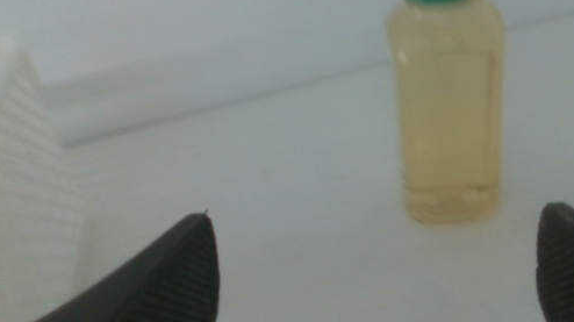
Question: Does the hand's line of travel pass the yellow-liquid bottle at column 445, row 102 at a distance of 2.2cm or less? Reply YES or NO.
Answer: NO

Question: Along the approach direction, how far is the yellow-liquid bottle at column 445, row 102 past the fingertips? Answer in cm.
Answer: 16.6cm

